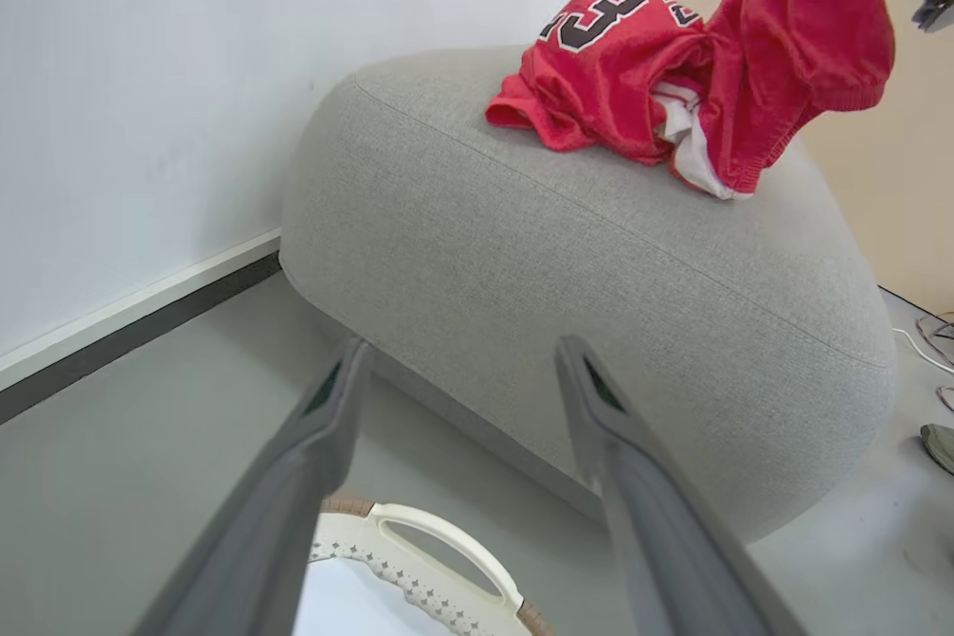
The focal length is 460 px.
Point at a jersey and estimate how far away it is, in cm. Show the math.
Pixel: (591, 59)
Edges: (506, 76), (889, 76)
Size in pixels = 889 - 506 = 383 px
True size ≈ 26.3 cm
Distance from the camera = focal length × true size / size in pixels = 460 × 26.3 / 383 = 31.6 cm
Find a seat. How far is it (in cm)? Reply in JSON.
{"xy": [603, 265], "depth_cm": 34.6}
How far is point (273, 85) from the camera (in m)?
0.489
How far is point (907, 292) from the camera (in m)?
1.365
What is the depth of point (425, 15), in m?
0.642
